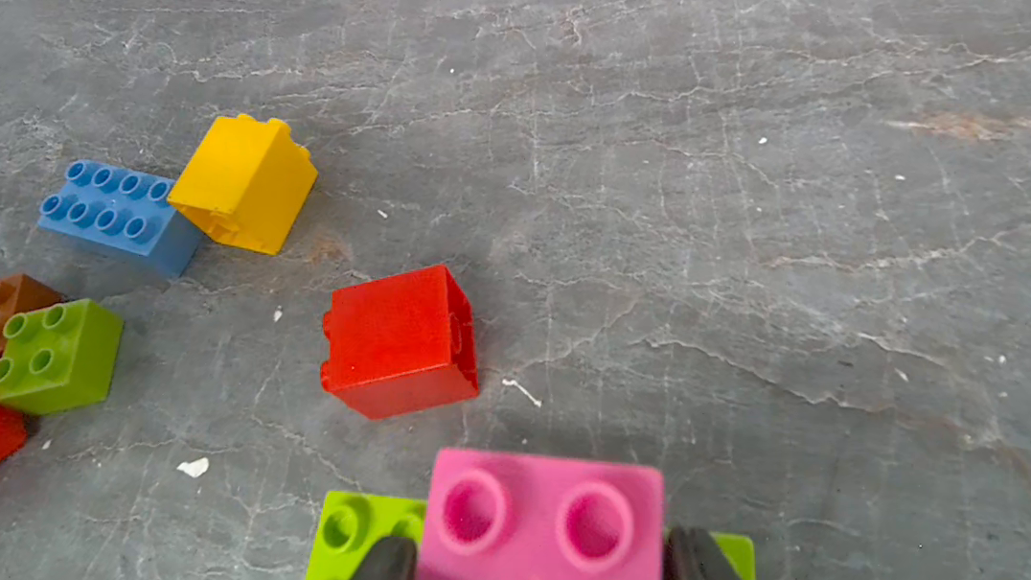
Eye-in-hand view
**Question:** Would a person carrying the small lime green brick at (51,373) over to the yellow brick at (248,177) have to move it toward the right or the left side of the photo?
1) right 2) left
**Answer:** 1

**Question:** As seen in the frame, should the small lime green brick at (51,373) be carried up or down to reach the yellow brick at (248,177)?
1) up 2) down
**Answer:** 1

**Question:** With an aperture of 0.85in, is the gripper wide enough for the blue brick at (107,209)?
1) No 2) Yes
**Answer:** 1

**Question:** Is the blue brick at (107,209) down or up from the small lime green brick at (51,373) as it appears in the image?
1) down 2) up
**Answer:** 2

